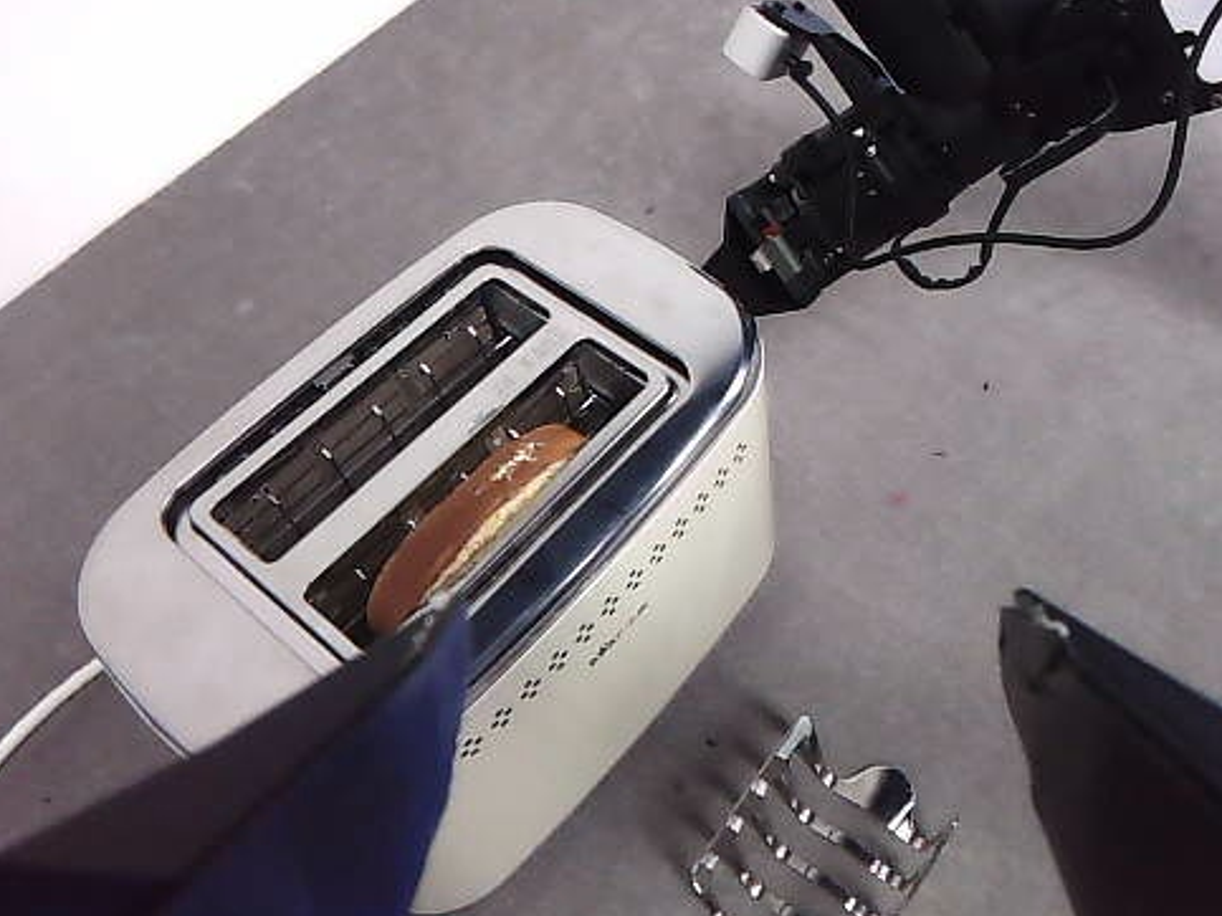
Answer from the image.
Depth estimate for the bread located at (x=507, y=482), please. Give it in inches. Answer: That's 16.3 inches.
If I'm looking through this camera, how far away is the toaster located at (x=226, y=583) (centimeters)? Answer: 39.3 centimeters or so.
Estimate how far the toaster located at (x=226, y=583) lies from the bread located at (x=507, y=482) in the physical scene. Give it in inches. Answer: approx 3.9 inches
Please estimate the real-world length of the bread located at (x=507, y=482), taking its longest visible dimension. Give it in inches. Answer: Best guess, 3.9 inches.
